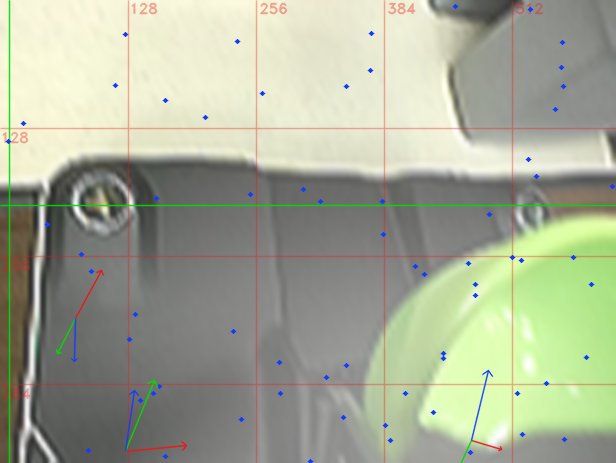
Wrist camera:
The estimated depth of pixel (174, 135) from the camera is 77.5 centimetres.
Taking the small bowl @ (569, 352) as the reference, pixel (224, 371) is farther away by 25.6 centimetres.
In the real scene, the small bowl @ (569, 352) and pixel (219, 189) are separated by 37.4 centimetres, point to point.
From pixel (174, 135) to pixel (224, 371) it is 49.4 centimetres.
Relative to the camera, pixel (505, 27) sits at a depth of 94.1 centimetres.
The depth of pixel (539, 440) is 8.2 centimetres.
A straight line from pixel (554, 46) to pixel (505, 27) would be 11.1 centimetres long.
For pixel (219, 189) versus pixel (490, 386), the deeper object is pixel (219, 189).
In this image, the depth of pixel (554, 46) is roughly 88.2 centimetres.
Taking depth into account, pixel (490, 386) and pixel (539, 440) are 8.5 centimetres apart.
